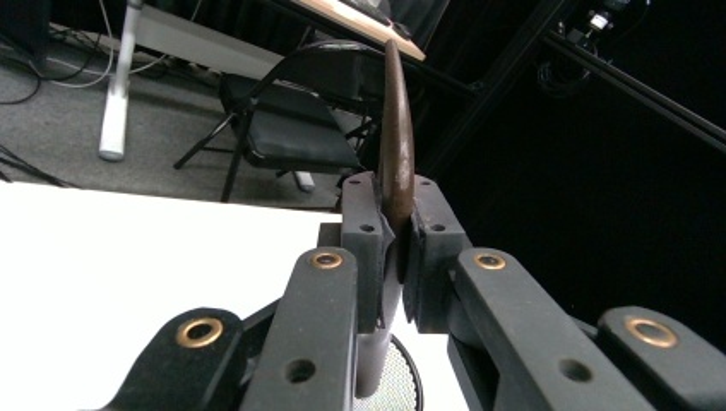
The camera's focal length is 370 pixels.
Tell me how far into the scene point (209,216) sits, measured from the camera.

42 cm.

How far from the utensil at (398,129) is point (154,247)?

34 cm.

Estimate depth: the utensil at (398,129).

9 cm.

How far off is point (172,166) from whoever took this picture?

133 cm.

Point (103,331) is how far from the camera?

27 cm.

For my depth test, please say which of point (100,381) and point (139,221) is the farther object.

Point (139,221).

